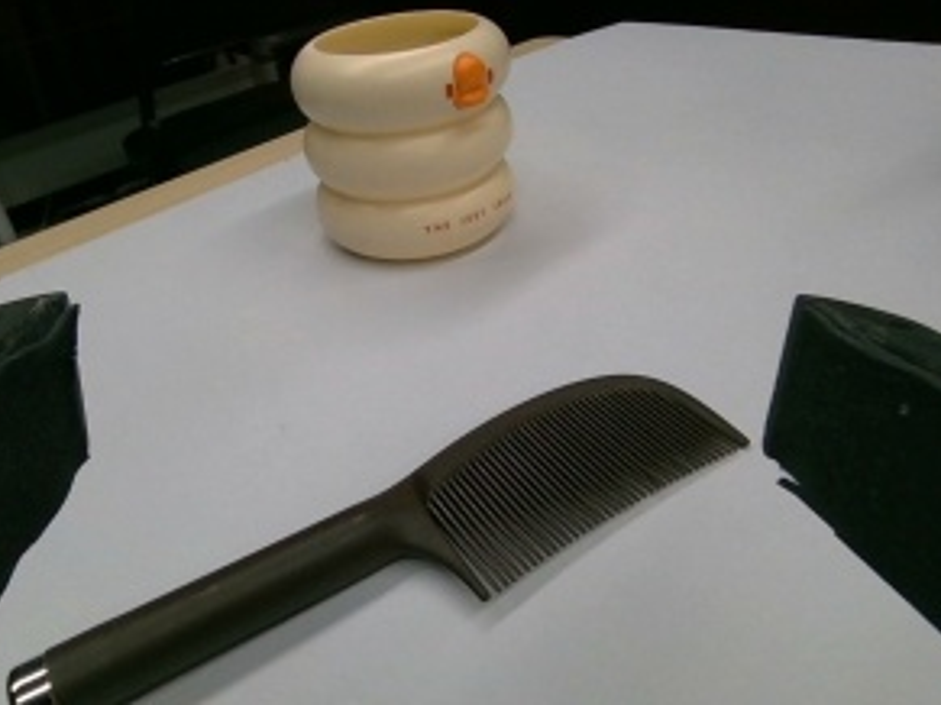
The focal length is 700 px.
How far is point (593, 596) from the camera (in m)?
0.18
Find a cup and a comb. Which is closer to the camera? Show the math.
Cup: at (402, 75), depth ≈ 29.2 cm
Comb: at (609, 438), depth ≈ 22.4 cm
Comparison: 22.4 < 29.2
Closer: comb
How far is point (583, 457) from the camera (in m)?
0.22
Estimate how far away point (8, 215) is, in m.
1.59
